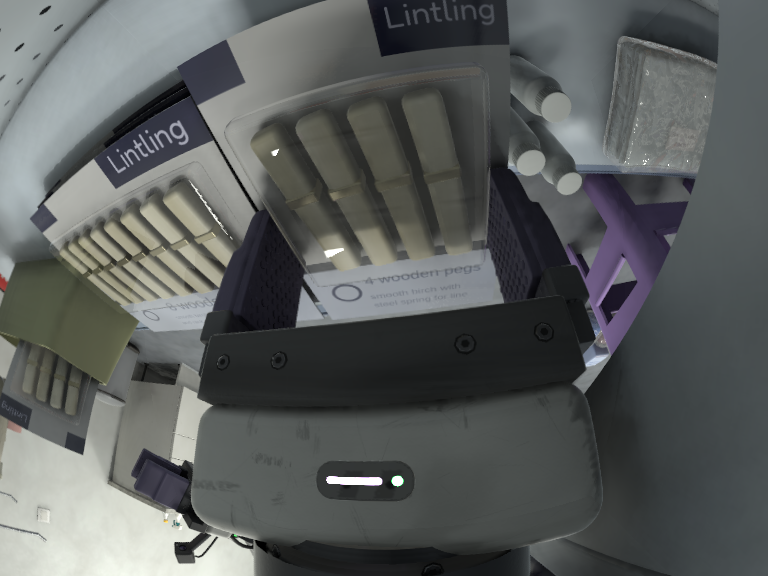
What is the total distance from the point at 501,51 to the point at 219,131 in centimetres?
10.1

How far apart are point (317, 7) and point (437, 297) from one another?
0.16m

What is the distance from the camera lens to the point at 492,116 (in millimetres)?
91

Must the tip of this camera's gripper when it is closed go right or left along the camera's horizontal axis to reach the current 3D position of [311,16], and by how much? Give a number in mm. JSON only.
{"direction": "left", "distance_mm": 21}

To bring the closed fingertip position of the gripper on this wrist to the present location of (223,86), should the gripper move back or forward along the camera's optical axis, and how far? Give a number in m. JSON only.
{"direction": "back", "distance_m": 0.050}

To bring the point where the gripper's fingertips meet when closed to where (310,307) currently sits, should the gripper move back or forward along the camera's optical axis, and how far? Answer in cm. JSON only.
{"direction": "forward", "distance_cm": 8.3}

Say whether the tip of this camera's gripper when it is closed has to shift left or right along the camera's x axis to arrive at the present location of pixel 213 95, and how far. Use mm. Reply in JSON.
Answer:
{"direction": "left", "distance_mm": 59}

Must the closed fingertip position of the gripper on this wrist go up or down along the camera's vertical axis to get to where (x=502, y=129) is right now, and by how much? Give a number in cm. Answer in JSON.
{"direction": "up", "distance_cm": 2.8}

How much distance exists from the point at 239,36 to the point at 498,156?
10.1cm

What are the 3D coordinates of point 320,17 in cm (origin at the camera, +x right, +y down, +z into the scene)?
(-1.8, -7.8, 6.3)

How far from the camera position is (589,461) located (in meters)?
0.04

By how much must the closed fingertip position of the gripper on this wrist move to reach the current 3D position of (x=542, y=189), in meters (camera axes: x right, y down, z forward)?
(0.366, -0.198, 0.492)

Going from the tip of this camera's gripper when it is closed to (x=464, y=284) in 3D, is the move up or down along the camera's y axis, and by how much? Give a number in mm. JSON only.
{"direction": "down", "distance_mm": 27}

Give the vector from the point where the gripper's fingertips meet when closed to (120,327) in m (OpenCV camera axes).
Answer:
(-0.286, 0.072, 0.117)

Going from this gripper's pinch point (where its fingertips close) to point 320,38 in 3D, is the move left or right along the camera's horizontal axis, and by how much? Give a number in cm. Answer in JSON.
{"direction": "left", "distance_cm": 1.9}

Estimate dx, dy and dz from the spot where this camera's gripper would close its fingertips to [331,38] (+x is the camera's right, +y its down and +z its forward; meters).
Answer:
(-0.016, -0.045, -0.059)

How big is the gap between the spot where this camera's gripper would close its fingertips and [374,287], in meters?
0.06

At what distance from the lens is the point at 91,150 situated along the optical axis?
0.374 ft

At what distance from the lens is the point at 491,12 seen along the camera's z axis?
0.199 ft

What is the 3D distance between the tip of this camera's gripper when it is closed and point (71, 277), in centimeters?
29.6
